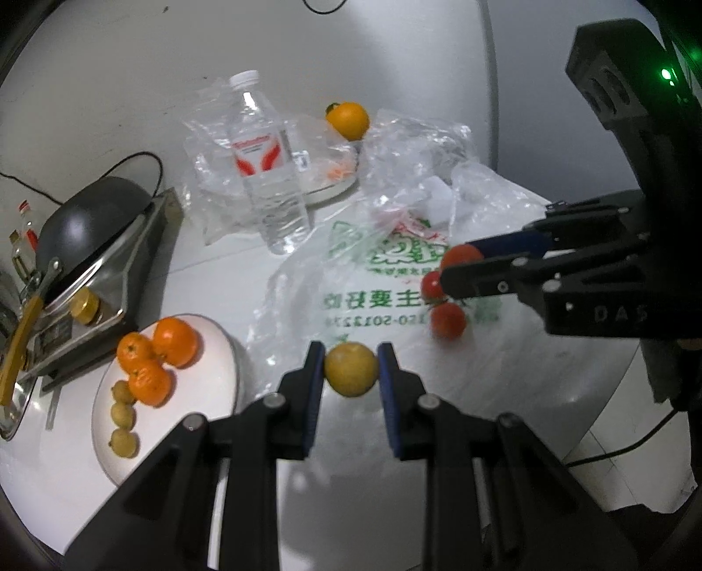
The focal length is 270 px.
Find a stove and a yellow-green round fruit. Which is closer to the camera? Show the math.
Stove: at (136, 274), depth ≈ 27.9 cm
Yellow-green round fruit: at (351, 370), depth ≈ 10.3 cm
Compare the depths: 10.3 < 27.9
Closer to the camera: yellow-green round fruit
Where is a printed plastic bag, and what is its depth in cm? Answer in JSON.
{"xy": [386, 281], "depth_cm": 26.4}
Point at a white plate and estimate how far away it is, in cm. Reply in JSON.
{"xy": [206, 378], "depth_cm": 19.7}
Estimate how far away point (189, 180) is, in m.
0.334
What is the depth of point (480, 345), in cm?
19.0
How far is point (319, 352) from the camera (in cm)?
10.9
